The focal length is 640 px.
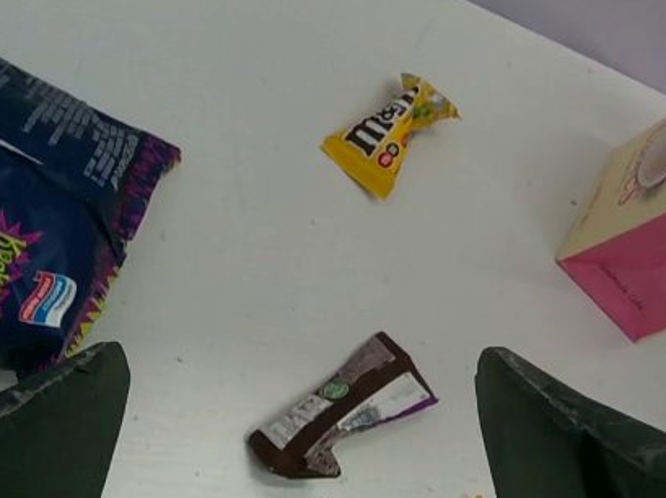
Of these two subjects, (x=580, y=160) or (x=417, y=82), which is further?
(x=580, y=160)

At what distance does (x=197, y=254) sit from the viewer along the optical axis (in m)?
0.414

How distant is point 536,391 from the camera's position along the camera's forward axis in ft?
0.357

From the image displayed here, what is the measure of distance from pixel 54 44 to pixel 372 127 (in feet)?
0.761

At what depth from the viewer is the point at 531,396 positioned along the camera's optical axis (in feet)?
0.359

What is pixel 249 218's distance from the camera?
44.5 cm

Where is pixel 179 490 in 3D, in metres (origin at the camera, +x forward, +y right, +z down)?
(0.347, -0.085, 0.135)

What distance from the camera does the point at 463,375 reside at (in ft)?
1.554

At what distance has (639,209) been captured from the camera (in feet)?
1.770

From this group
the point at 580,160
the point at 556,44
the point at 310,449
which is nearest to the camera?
the point at 310,449

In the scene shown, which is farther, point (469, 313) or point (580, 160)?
point (580, 160)

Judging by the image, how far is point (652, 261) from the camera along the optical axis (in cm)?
53.6

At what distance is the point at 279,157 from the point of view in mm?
481

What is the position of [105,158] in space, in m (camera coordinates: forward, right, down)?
(0.357, -0.127, -0.050)

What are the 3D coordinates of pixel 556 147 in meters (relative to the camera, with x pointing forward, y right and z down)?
(0.654, 0.225, -0.102)

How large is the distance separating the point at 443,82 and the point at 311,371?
1.078 ft

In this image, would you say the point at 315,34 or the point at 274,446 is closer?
the point at 274,446

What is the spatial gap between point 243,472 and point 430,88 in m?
0.331

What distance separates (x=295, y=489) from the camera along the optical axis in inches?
14.86

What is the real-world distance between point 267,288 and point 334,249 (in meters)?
0.065

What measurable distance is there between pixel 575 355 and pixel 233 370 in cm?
30.5

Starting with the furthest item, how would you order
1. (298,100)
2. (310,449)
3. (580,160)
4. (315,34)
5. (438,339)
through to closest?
(580,160) > (315,34) > (298,100) > (438,339) > (310,449)

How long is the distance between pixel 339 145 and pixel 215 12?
14.4 centimetres
